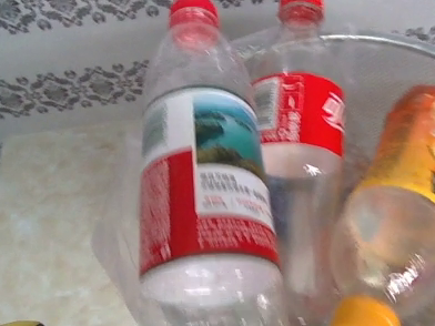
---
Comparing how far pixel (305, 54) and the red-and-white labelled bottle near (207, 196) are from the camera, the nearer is the red-and-white labelled bottle near (207, 196).
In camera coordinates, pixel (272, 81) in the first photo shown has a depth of 25.8 centimetres.
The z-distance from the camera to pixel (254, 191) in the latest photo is 19.7 centimetres.
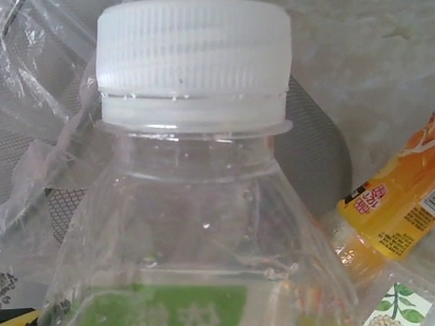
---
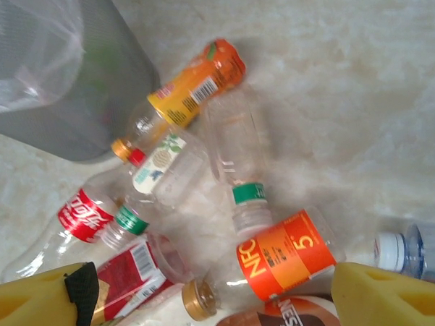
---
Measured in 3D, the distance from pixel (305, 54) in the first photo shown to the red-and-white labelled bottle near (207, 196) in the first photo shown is 17.5 centimetres.
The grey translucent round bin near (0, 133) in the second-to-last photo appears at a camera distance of 36.2 centimetres.
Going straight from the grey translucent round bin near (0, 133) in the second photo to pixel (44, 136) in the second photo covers 3.9 centimetres.
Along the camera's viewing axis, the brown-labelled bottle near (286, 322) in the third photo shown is 23.1 centimetres out.
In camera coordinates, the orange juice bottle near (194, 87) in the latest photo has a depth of 35.6 centimetres.
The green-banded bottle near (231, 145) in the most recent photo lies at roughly 36.3 centimetres from the camera.
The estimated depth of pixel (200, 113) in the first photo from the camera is 21.0 centimetres.
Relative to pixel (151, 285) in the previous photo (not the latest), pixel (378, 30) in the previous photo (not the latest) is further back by 37.8 centimetres.
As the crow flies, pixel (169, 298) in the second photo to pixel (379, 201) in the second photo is 27.8 centimetres.
